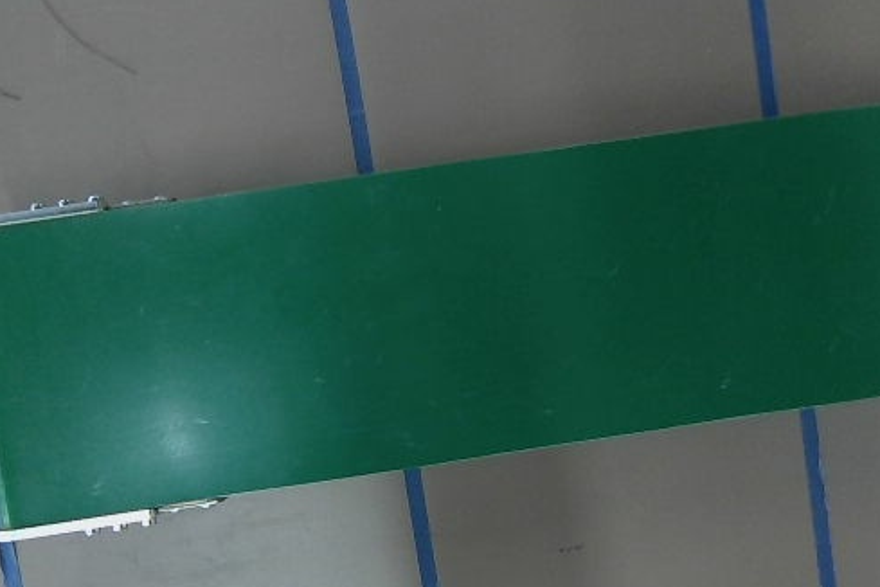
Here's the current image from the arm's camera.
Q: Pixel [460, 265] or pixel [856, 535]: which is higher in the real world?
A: Pixel [460, 265].
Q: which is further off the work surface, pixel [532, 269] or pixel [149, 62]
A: Pixel [532, 269].
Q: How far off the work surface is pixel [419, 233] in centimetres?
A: 7.1 cm.
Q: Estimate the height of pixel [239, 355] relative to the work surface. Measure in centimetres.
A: 7.1 cm.
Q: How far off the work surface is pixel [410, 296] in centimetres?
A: 7.1 cm.
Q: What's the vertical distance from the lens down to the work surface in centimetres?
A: 49.2 cm.
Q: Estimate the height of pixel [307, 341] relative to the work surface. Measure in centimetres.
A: 7.1 cm.
